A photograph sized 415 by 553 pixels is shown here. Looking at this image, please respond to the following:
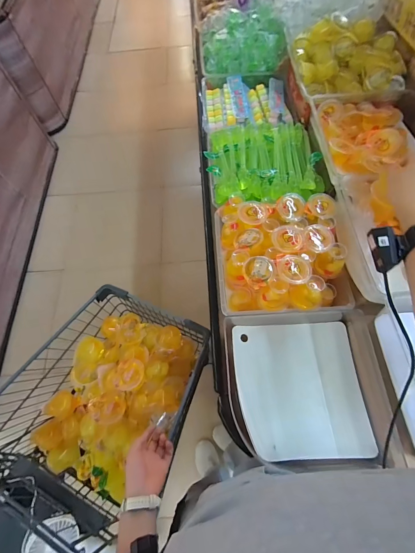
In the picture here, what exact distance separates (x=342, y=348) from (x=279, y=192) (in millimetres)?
412

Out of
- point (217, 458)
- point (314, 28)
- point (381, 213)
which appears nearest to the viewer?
point (381, 213)

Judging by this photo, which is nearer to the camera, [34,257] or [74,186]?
[34,257]

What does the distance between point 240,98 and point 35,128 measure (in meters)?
1.662

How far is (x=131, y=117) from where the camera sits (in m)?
2.214

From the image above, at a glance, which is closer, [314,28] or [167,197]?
[314,28]

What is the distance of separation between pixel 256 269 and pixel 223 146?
1.442 ft

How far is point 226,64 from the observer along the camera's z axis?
94.2 centimetres

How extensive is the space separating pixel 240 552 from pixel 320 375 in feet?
1.451

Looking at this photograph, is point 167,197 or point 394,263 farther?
point 167,197

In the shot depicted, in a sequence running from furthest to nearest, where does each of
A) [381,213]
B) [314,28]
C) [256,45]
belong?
[256,45] > [314,28] > [381,213]

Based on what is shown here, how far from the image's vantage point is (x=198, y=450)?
3.909 ft

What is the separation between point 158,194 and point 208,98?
962 millimetres

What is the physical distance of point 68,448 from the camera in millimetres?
800

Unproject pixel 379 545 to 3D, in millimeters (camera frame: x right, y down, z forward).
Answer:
(108, 169, 164)

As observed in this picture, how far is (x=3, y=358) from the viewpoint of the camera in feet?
4.520

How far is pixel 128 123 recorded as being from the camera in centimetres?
219.2

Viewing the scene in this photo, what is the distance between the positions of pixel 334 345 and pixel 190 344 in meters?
0.444

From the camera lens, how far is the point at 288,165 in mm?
735

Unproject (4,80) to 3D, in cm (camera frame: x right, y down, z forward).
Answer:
(-123.0, -118.3, 157.9)

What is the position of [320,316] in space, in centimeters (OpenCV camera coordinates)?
(27.7, 9.7, 64.3)

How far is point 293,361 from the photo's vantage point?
0.601 metres

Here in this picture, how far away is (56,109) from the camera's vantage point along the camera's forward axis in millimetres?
2079
